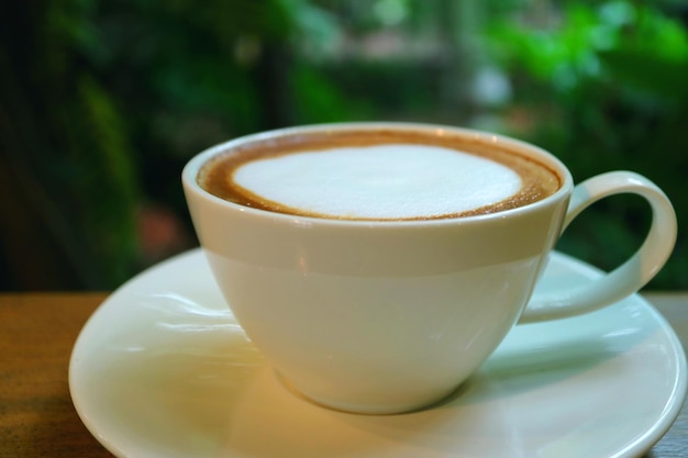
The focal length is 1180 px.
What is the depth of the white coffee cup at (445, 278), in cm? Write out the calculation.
Endpoints: (206, 256), (678, 228)
Physical size ≈ 11.3 cm
Size in the image = √((678 - 206)² + (256 - 228)²) = 473 px
Distance from the camera = focal length · physical size / size in the image = 1180 · 11.3 / 473 = 28.2 cm
